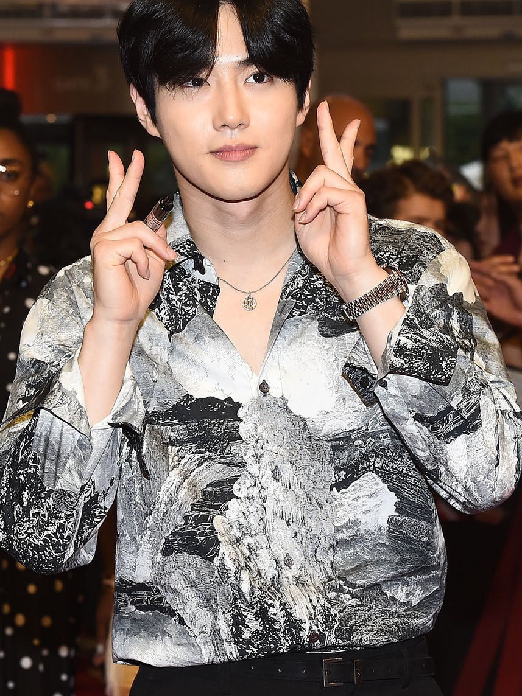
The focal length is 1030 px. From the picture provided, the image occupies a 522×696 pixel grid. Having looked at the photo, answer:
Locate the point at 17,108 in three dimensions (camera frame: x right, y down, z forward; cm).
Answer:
(-87, -86, 365)

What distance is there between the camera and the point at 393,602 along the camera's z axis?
135 cm

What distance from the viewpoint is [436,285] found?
136cm

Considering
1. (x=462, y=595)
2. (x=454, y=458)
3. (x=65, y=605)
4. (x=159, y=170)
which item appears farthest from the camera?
(x=159, y=170)

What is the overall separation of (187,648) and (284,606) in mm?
141

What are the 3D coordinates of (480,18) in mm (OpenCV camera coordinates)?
(1681, -2528, 7858)

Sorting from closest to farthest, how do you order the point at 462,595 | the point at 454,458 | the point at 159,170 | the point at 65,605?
1. the point at 454,458
2. the point at 65,605
3. the point at 462,595
4. the point at 159,170

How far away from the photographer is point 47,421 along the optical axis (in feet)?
4.32

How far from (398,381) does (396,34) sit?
23.7 feet

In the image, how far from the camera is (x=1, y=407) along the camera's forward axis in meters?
2.89

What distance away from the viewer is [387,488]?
4.46 feet

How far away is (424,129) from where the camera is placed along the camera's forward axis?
817 centimetres

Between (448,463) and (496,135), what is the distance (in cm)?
295

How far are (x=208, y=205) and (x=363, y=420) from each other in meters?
0.38

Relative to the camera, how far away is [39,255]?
362 centimetres

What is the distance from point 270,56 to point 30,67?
6.80 m

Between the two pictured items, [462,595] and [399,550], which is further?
[462,595]

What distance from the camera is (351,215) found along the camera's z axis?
1.31m

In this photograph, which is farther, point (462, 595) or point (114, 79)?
point (114, 79)

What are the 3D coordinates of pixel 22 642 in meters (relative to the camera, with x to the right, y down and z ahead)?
(-0.68, 0.84, 2.92)

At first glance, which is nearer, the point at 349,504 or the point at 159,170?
the point at 349,504

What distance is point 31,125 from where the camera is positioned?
7706mm

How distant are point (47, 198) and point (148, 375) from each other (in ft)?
9.89
